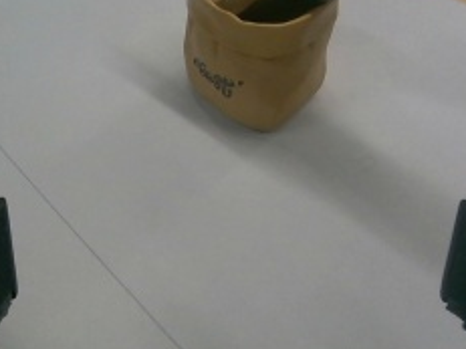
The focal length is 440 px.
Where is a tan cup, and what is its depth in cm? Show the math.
Position in the image: (255, 63)
Edges: (187, 31), (326, 44)
Apparent span = √((326 − 187)² + (44 − 31)²) = 140 px
Actual span ≈ 7.4 cm
Distance = focal length × actual span / apparent span = 440 × 7.4 / 140 = 23.3 cm
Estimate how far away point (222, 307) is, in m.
0.211
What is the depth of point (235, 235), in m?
0.231
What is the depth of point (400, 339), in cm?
19.6
